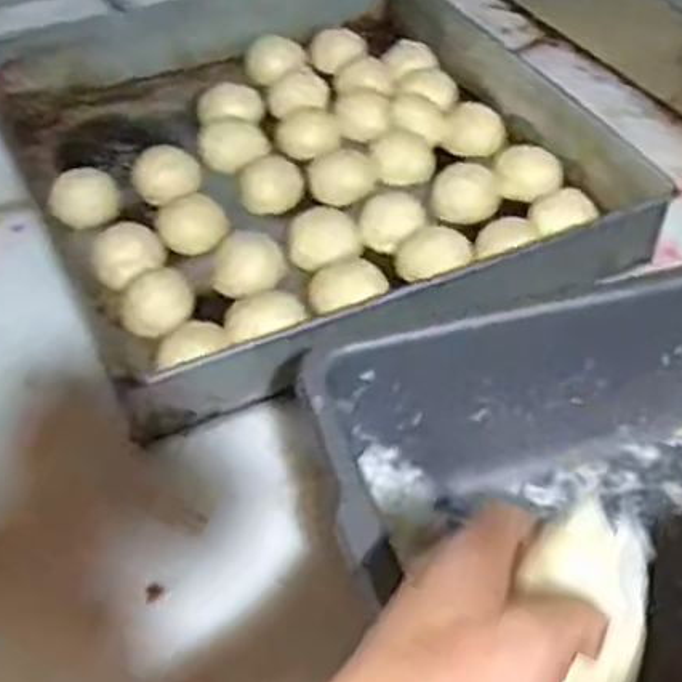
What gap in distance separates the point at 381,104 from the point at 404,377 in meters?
0.380

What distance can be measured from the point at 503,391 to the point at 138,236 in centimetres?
30.1

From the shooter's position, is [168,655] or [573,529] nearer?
[573,529]

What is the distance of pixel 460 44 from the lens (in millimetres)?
920

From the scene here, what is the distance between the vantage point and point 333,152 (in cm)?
82.8

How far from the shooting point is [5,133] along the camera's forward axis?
0.841 metres

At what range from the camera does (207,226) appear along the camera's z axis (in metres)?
0.781

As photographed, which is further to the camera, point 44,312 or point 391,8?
point 391,8

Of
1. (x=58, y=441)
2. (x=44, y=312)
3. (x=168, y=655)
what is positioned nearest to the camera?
(x=168, y=655)

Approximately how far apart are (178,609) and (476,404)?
0.199m

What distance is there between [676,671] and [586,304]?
0.192 meters

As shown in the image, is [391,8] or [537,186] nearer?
[537,186]

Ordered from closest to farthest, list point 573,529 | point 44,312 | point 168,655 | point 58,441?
point 573,529 < point 168,655 < point 58,441 < point 44,312

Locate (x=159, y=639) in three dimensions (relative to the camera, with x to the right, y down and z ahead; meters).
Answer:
(-0.097, 0.158, 0.566)

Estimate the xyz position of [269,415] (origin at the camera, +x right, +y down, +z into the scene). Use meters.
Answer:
(-0.045, 0.046, 0.664)

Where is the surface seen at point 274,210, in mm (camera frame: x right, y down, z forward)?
(-52, -103, 816)

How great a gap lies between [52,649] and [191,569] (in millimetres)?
89

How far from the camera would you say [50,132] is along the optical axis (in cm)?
85.4

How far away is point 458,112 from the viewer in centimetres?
87.0

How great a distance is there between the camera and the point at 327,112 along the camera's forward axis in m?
0.881

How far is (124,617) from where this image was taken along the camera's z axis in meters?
0.575

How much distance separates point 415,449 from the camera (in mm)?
606

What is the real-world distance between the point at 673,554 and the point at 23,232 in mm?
506
